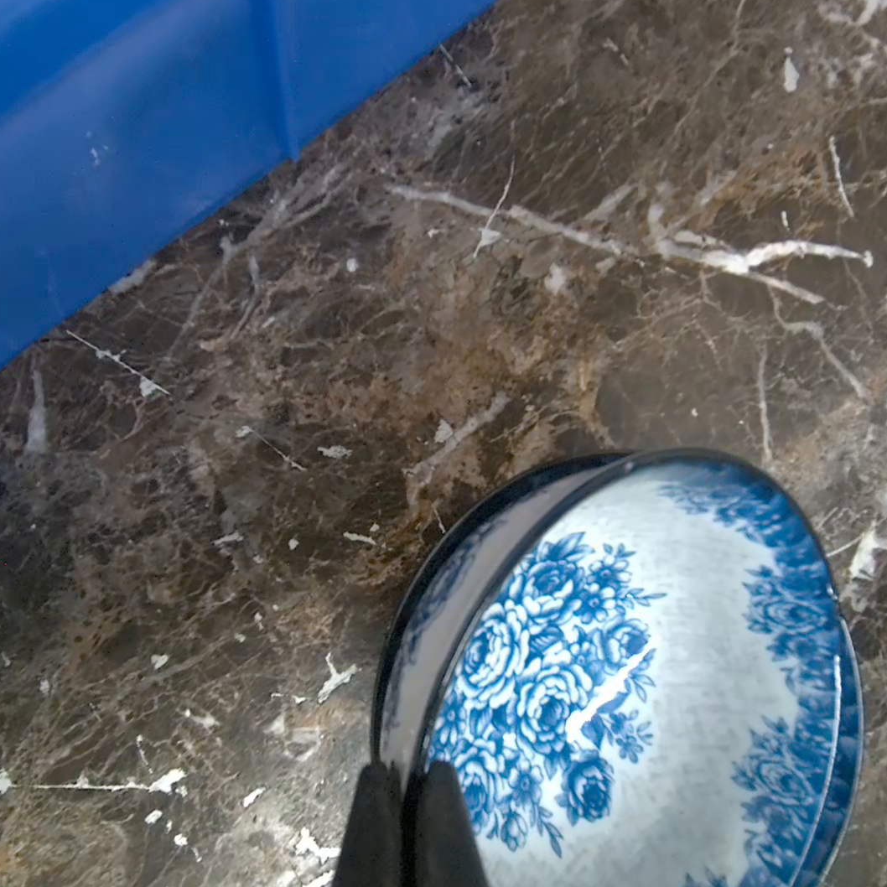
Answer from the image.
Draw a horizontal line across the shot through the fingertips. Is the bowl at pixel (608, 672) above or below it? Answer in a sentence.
In the shot, the bowl at pixel (608, 672) is above the fingertips.
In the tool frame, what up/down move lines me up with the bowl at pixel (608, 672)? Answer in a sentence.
For the arm to point straight at the bowl at pixel (608, 672), its up/down shift in the end effector's frame is 2.1 cm down.
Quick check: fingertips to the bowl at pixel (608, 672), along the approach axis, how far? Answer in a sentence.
The approach depth from the fingertips to the bowl at pixel (608, 672) is about 4.9 cm.
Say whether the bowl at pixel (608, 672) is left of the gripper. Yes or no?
no
